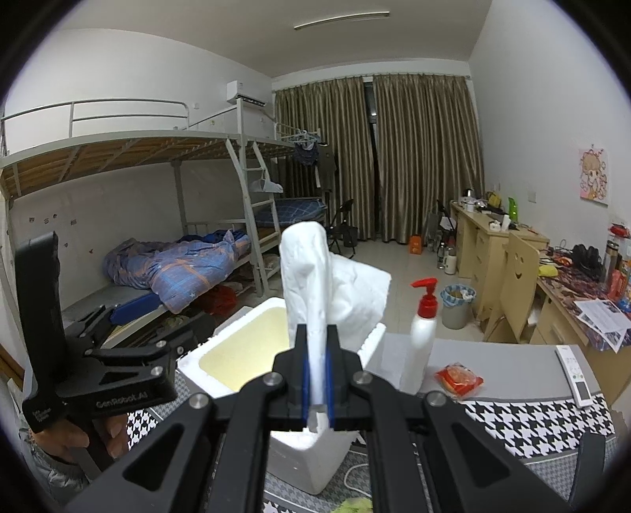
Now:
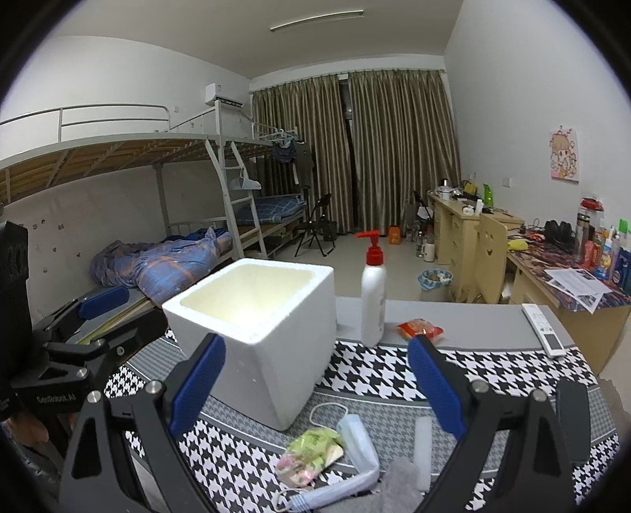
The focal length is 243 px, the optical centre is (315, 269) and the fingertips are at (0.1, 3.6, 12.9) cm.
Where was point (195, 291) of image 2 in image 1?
[217, 345]
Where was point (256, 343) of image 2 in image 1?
[307, 448]
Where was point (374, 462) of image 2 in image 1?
out of view
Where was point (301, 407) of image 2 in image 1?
[336, 469]
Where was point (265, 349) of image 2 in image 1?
[313, 449]
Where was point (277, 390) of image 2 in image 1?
[316, 466]
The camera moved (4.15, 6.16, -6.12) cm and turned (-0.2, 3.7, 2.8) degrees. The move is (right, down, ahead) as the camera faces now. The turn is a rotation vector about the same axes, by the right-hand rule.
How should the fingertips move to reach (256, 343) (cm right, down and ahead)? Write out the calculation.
Match in image 1: (307, 448)
Lens distortion: too large to triangulate
Depth by eye: about 19.6 cm
Right of the camera: about -5.0 cm
Down from the camera: about 6.3 cm
From the fingertips = (right, down, depth) - fingertips = (-5.0, 6.3, 19.6) - (0.1, 3.6, 12.9) = (-5.1, 2.7, 6.7) cm
Between the fingers? no
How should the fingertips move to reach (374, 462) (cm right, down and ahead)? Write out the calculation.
Match in image 1: out of view, so can't triangulate
Depth by eye: about 17.3 cm
Right of the camera: about 5.6 cm
Down from the camera: about 18.7 cm
From the fingertips = (right, down, depth) - fingertips = (5.6, 18.7, 17.3) - (0.1, 3.6, 12.9) = (5.5, 15.1, 4.4) cm
Between the fingers? no
